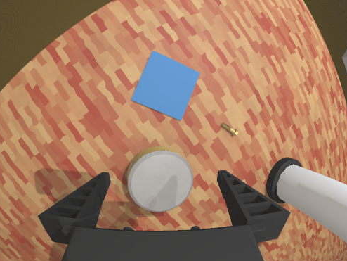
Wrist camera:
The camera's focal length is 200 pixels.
Q1. Can you measure the can at (159, 179) to the bolt at (233, 131)? Tell me briefly.
A1. About 13.2 centimetres, straight-line.

Q2. In this picture, how far from the camera is the spot at pixel (60, 185)? Tell me briefly.
A2. Maybe 23.6 centimetres.

Q3. how far apart the spot at pixel (75, 162) and the tile at (166, 86)
Tell me briefly.
A3. I get 16.0 centimetres.

Q4. Determine whether the bolt at (233, 131) is positioned at a distance of less than 50 centimetres from the camera. Answer yes or no.
A4. Yes

Q5. In this picture, how far from the camera is the tile at (166, 86)? Tell me briefly.
A5. I'd say 25.7 centimetres.

Q6. Tell me which of the spot at pixel (307, 249) and the can at (159, 179) sits nearer to the lens. Tell me briefly.
A6. Closer: the can at (159, 179)

Q7. Let me know the depth of the spot at pixel (201, 208). Tell me briefly.
A7. It's 29.6 centimetres away.

Q8. the depth at the spot at pixel (305, 158)? Tell me briefly.
A8. It's roughly 35.1 centimetres from the lens.

